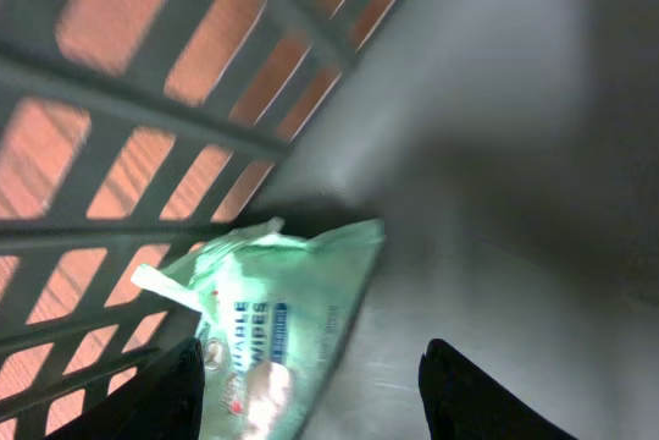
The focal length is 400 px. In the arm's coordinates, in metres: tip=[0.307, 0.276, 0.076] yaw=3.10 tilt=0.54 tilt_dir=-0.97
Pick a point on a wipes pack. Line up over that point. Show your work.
Wipes pack: pixel (270, 306)
Where the gripper would land: (346, 318)
Error right in the picture ≈ -0.018 m
Error up in the picture ≈ 0.007 m
Picture right, in the arm's axes = (cos(yaw), sin(yaw)) = (cos(3.10), sin(3.10)) = (-0.999, 0.042)
Picture up, in the arm's axes = (-sin(yaw), cos(yaw)) = (-0.042, -0.999)
Move = error right · picture right + error up · picture up = -0.018 · (-0.999, 0.042) + 0.007 · (-0.042, -0.999) = (0.018, -0.008) m
New position = tip + move = (0.307, 0.276) + (0.018, -0.008) = (0.325, 0.268) m
Distance to move = √(0.018² + (-0.008)²) = 0.01970 m
Lined up before the move (within 0.02 m)? 0.01970 < 0.02, so yes
